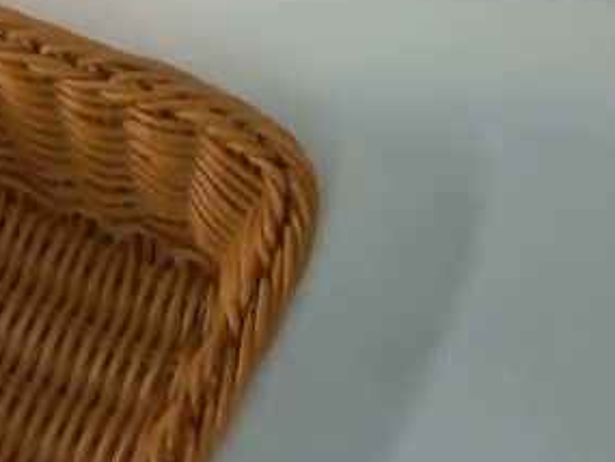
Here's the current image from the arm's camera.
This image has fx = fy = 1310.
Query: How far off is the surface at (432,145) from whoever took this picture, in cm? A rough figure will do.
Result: 42 cm
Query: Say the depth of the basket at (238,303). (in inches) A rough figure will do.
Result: 13 in
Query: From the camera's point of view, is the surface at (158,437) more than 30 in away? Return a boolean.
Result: false
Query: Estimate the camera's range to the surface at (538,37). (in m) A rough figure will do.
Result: 0.43 m
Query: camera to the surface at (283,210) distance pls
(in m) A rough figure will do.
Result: 0.35 m
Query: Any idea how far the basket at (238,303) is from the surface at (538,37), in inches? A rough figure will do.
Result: 6 in
